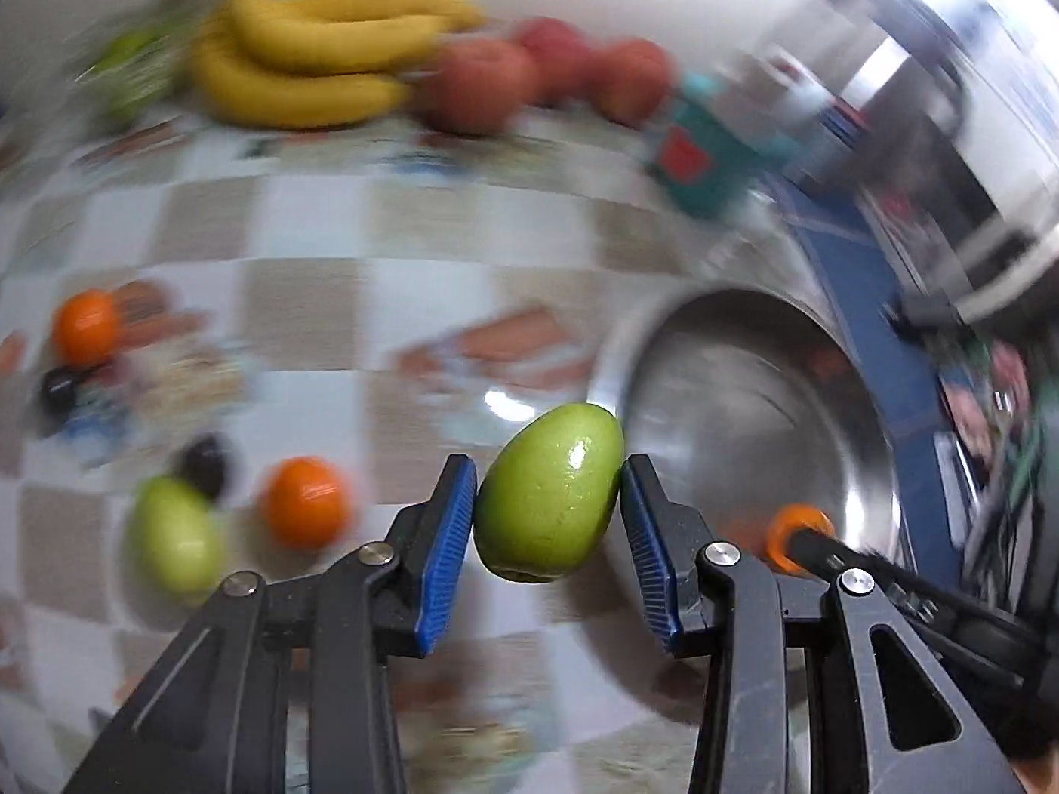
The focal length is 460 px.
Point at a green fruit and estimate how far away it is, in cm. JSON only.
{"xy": [547, 503], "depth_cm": 10.6}
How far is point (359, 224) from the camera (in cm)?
23.4
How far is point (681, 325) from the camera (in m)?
0.257
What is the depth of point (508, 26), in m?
0.340
